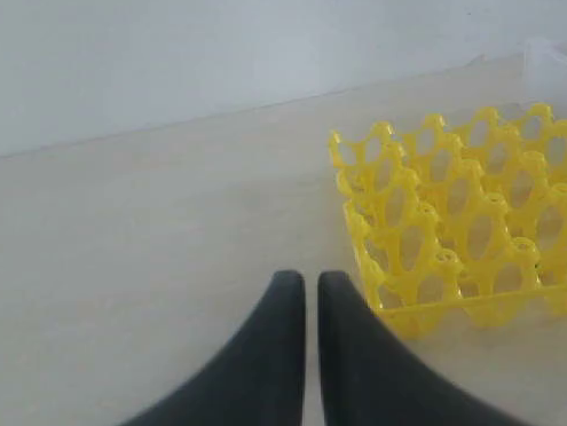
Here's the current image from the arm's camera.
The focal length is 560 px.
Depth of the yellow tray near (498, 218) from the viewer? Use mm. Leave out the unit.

354

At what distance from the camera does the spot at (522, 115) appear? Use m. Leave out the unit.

0.555

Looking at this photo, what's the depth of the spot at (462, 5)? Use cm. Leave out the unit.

66.5

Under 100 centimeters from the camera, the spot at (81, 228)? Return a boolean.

true

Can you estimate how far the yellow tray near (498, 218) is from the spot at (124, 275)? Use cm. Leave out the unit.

28.3

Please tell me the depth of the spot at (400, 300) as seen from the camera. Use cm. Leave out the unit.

35.6

